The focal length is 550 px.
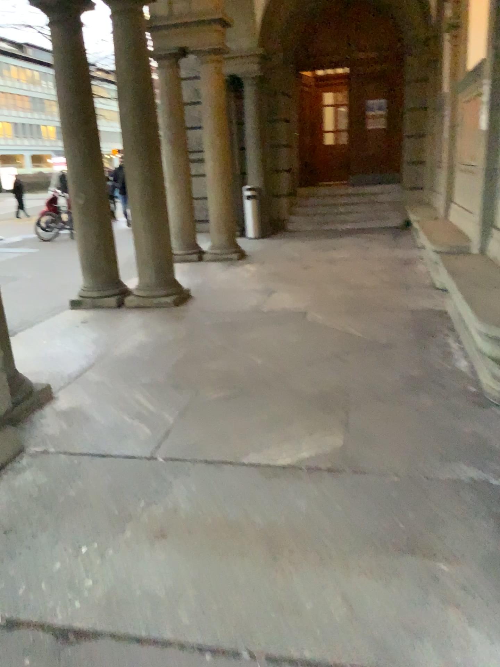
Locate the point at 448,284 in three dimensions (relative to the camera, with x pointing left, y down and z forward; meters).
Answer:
(-1.47, -0.31, 4.07)

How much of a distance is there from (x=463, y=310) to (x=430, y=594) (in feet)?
6.80

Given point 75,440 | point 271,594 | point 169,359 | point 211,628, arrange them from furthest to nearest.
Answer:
point 169,359 > point 75,440 > point 271,594 > point 211,628

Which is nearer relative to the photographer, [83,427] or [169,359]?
[83,427]

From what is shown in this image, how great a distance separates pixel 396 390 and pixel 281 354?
102cm

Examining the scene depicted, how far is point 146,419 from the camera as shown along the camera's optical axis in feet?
10.7

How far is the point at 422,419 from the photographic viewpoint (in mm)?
3057

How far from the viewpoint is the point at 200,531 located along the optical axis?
228cm

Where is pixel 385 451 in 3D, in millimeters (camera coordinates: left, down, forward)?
(-686, 626, 2777)

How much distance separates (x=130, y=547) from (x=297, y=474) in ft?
2.76

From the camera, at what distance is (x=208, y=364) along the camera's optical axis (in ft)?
13.4

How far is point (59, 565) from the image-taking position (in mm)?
2133

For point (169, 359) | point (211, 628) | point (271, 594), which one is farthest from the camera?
point (169, 359)

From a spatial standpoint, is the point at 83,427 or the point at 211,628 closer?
the point at 211,628

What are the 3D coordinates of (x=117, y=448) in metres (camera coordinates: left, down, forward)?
(0.71, 0.65, 2.97)

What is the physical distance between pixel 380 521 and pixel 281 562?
466mm

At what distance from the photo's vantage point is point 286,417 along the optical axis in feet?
10.5

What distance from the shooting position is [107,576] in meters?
2.07

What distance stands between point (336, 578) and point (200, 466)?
3.15 feet

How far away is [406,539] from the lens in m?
2.16

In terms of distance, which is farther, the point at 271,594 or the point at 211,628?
the point at 271,594

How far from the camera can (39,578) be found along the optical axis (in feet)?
6.78

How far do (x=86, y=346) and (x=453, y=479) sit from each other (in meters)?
3.19
